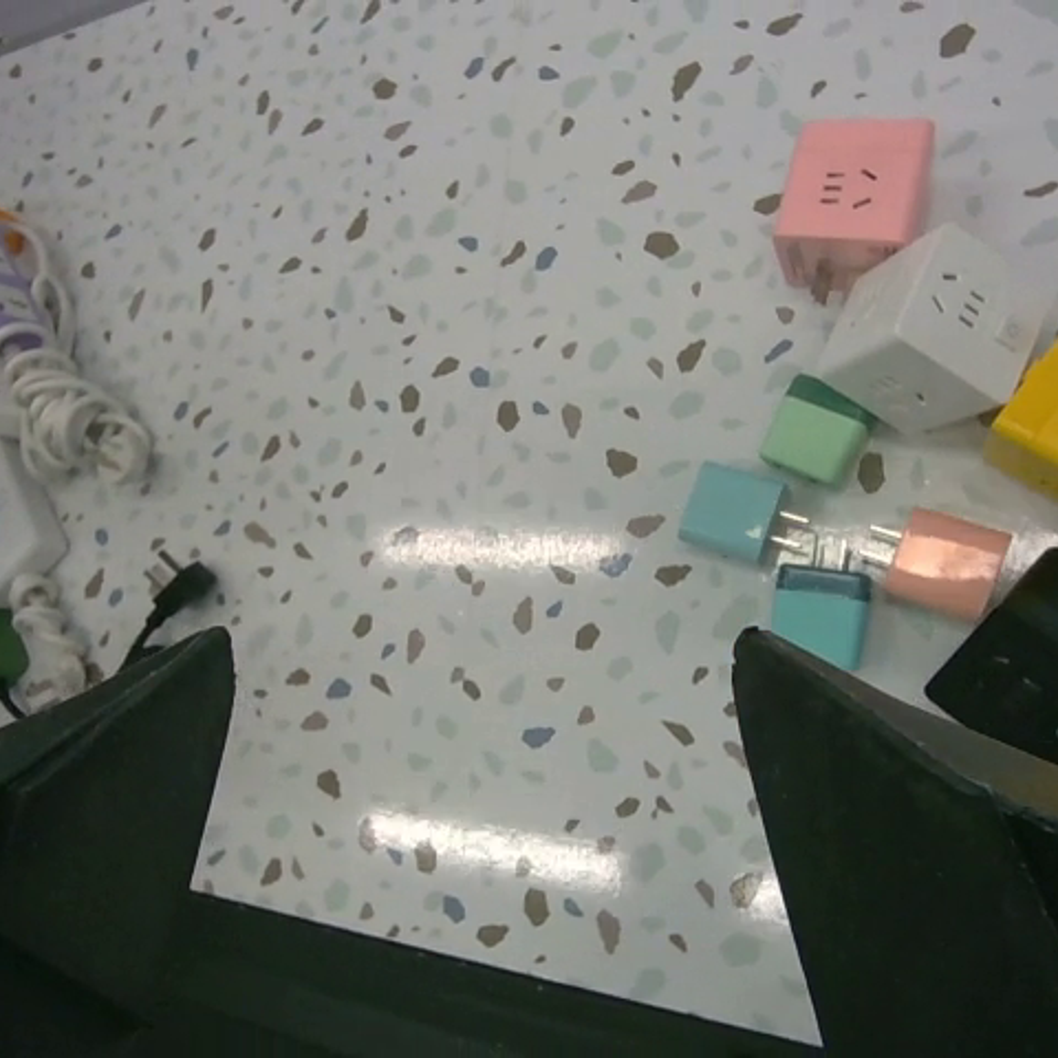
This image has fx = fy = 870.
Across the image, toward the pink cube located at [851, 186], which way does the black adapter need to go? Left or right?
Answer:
left
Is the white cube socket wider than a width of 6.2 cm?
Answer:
yes
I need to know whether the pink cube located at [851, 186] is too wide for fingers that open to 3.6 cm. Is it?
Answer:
yes
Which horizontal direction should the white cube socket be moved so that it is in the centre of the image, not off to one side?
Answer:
left
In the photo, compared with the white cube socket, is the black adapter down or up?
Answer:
down
